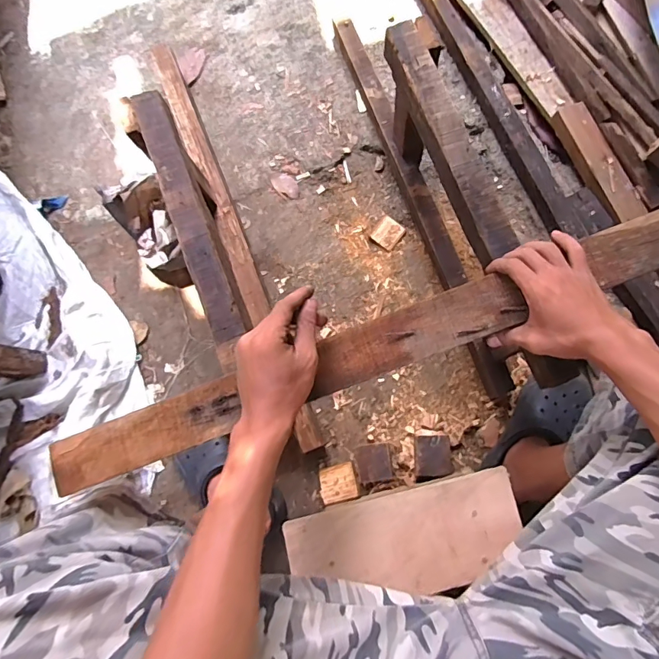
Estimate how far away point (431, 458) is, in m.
0.759
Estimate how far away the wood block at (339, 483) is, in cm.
77.4
